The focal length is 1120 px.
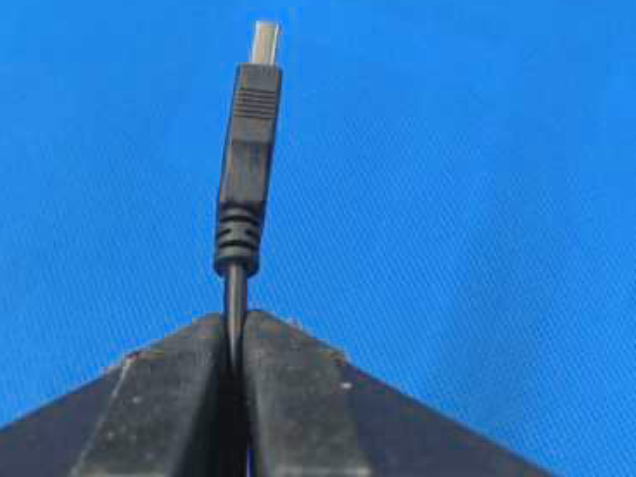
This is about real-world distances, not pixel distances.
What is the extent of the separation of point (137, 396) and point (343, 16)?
201 mm

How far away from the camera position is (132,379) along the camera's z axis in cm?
12.4

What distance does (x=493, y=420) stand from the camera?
0.242 metres

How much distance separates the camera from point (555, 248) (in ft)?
0.878

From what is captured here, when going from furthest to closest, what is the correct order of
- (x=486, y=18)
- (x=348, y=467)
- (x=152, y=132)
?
(x=486, y=18), (x=152, y=132), (x=348, y=467)

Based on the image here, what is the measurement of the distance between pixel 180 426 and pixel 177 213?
155 mm

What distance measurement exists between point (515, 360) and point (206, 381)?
135 millimetres

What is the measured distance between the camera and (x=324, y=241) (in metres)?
0.263

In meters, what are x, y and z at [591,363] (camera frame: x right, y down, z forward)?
(0.060, 0.028, 0.252)

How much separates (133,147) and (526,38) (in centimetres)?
10.8

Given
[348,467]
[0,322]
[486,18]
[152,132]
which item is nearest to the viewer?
[348,467]

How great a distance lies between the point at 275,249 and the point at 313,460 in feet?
0.544

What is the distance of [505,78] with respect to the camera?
29.5 centimetres

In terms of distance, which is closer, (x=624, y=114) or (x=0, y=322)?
(x=0, y=322)

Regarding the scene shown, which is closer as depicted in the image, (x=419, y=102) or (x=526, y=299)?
(x=526, y=299)

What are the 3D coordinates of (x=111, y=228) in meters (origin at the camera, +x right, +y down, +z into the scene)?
(-0.048, -0.002, 0.260)

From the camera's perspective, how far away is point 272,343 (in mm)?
133

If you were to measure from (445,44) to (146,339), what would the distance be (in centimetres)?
11.6

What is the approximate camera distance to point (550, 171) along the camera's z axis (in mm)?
280

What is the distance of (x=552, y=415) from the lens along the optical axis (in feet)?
0.800

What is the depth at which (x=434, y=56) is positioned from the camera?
0.298 metres

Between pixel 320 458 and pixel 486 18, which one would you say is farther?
pixel 486 18

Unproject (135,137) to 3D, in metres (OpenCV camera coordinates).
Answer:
(-0.045, -0.025, 0.275)
